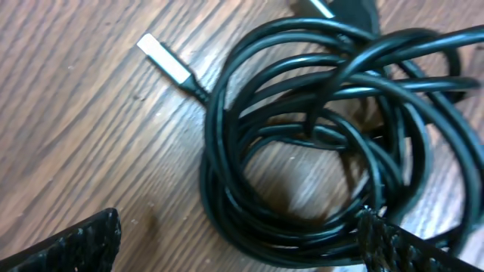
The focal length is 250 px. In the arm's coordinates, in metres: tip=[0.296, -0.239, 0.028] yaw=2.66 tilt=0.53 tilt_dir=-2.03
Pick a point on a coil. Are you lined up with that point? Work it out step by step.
Coil: pixel (318, 136)
Where the gripper would land: (241, 210)
Offset right in the picture: about 0.036 m
Offset up in the picture: about 0.036 m
Picture right, in the arm's axes = (cos(yaw), sin(yaw)) = (cos(2.66), sin(2.66)) = (-0.886, 0.463)
Picture up, in the arm's axes = (-sin(yaw), cos(yaw)) = (-0.463, -0.886)
Move = offset right * picture right + offset up * picture up = 0.036 * (-0.886, 0.463) + 0.036 * (-0.463, -0.886) = (-0.049, -0.015) m
New position = tip + move = (0.296, -0.239) + (-0.049, -0.015) = (0.247, -0.254) m
Length of the move = sqrt((-0.049)^2 + (-0.015)^2) = 0.051 m
Lined up (within 0.02 m)? 0.051 >= 0.02, so no
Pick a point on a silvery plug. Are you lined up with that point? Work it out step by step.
Silvery plug: pixel (163, 58)
Where the gripper would land: (241, 210)
Offset right in the picture: about -0.038 m
Offset up in the picture: about 0.074 m
Picture right, in the arm's axes = (cos(yaw), sin(yaw)) = (cos(2.66), sin(2.66)) = (-0.886, 0.463)
Picture up, in the arm's axes = (-sin(yaw), cos(yaw)) = (-0.463, -0.886)
Move = offset right * picture right + offset up * picture up = -0.038 * (-0.886, 0.463) + 0.074 * (-0.463, -0.886) = (-0.001, -0.083) m
New position = tip + move = (0.296, -0.239) + (-0.001, -0.083) = (0.295, -0.322) m
Length of the move = sqrt((-0.001)^2 + (-0.083)^2) = 0.083 m
Lined up (within 0.02 m)? 0.083 >= 0.02, so no
